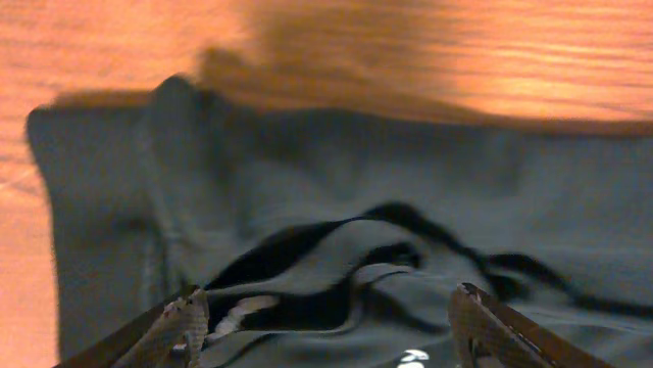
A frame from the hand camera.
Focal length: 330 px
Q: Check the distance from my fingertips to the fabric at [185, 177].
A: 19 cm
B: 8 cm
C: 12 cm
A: C: 12 cm
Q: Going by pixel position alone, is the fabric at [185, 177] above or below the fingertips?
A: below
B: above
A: B: above
